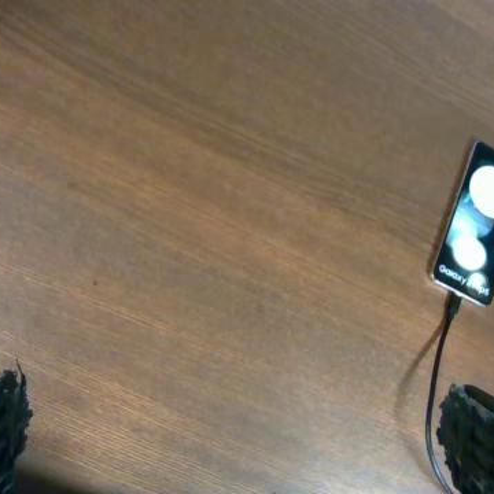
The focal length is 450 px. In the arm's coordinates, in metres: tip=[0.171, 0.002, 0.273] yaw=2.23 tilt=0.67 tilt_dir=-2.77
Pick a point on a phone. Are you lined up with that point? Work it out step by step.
Phone: pixel (469, 258)
Spot straight below the gripper: (164, 349)
Offset right in the image ≈ 0.298 m
Offset up in the image ≈ 0.089 m
Image right, in the arm's axes = (cos(yaw), sin(yaw)) = (cos(2.23), sin(2.23)) = (-0.612, 0.790)
Image up, in the arm's axes = (-sin(yaw), cos(yaw)) = (-0.790, -0.612)
Move = offset right * image right + offset up * image up = 0.298 * (-0.612, 0.790) + 0.089 * (-0.790, -0.612) = (-0.253, 0.181) m
Target = tip + move = (0.171, 0.002) + (-0.253, 0.181) = (-0.082, 0.183) m
Length of the move = sqrt((-0.253)^2 + 0.181^2) = 0.311 m
Lined up (within 0.02 m)? 0.311 >= 0.02, so no
